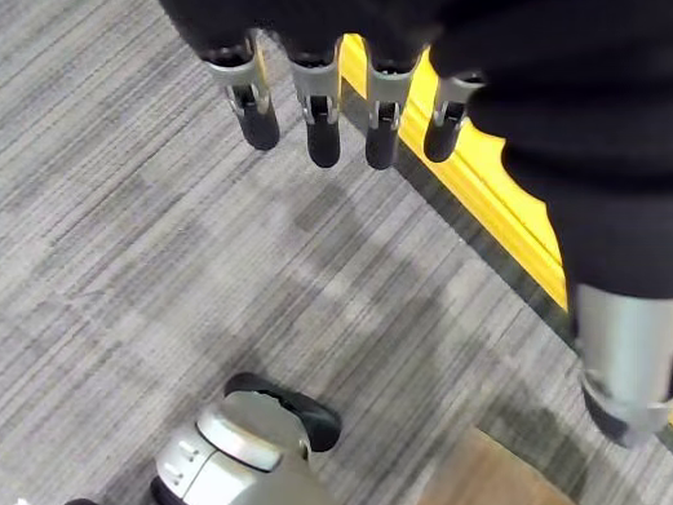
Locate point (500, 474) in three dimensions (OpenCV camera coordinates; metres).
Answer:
(0.258, 0.350, 0.610)

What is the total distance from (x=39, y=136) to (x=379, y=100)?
60.5cm

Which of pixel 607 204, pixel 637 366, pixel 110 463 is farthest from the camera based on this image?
pixel 110 463

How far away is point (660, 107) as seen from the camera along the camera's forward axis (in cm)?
4.7

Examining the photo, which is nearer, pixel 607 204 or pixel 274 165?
pixel 607 204

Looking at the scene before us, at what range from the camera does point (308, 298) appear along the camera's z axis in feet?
1.989

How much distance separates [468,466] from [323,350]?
290 mm

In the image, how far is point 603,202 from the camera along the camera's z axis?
59mm

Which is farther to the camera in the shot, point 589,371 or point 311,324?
point 311,324

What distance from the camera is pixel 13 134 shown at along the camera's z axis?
1.910ft

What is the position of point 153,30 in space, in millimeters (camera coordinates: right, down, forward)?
(-263, -320, 626)

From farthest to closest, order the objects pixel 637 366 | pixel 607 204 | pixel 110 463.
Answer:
pixel 110 463, pixel 637 366, pixel 607 204

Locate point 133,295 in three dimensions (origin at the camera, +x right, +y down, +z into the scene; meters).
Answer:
(-0.273, 0.059, 0.574)

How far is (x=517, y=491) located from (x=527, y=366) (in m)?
0.185

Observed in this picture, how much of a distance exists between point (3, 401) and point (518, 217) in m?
0.672

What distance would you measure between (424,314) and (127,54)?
576 millimetres

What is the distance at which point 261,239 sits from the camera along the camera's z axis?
1.996 ft

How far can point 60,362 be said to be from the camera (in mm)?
552

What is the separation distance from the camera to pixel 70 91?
60.1 cm

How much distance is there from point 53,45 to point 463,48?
730 mm

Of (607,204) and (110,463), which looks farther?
(110,463)

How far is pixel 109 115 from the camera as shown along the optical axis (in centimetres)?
60.5

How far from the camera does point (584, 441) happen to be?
24.88 inches
